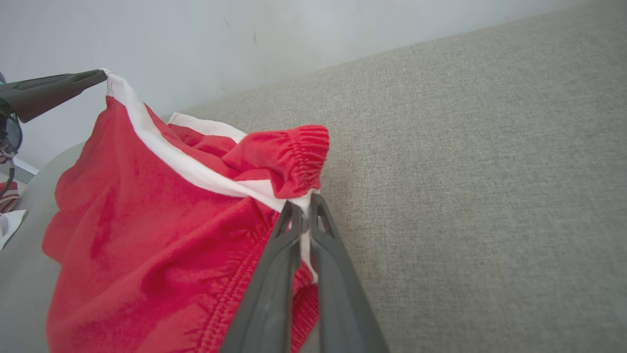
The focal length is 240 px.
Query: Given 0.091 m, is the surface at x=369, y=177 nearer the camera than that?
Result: no
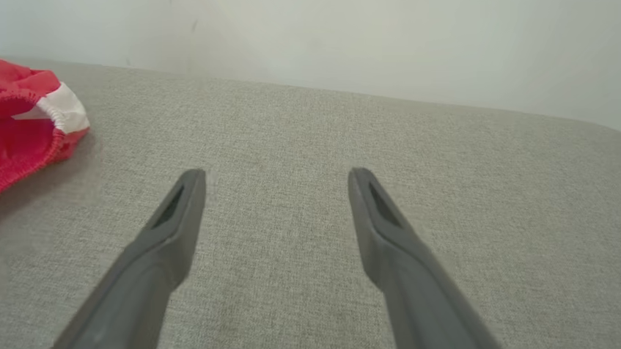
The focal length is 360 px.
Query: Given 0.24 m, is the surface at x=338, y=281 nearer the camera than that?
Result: yes
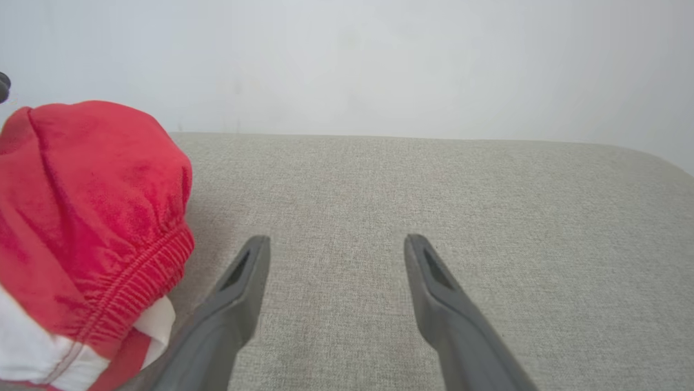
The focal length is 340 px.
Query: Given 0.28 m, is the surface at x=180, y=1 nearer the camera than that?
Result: no
